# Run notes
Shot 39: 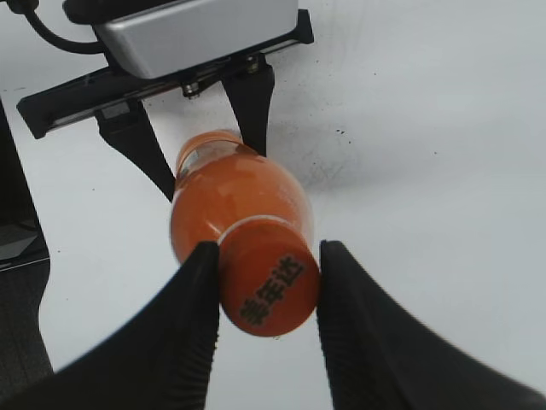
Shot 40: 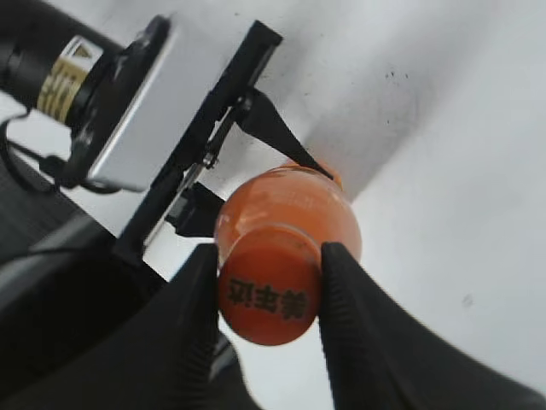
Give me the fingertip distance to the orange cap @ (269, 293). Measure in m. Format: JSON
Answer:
{"answer_m": 0.008}
